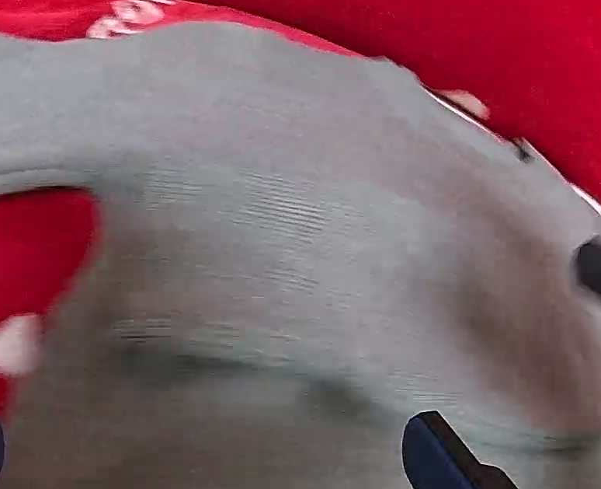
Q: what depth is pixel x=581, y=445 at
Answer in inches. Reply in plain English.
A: Relative to the camera, pixel x=581, y=445 sits at a depth of 7.7 in.
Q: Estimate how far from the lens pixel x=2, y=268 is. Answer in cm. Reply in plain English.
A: Pixel x=2, y=268 lies at roughly 14.3 cm from the camera.
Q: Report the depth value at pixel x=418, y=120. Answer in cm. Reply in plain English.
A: The camera sees pixel x=418, y=120 at a depth of 30.8 cm.
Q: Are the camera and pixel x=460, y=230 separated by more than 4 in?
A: yes
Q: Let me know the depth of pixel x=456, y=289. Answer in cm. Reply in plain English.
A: Seen from the camera, pixel x=456, y=289 lies at a depth of 21.6 cm.
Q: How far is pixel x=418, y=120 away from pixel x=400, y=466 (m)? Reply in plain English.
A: Measured in 3D, the distance from pixel x=418, y=120 to pixel x=400, y=466 is 0.226 m.
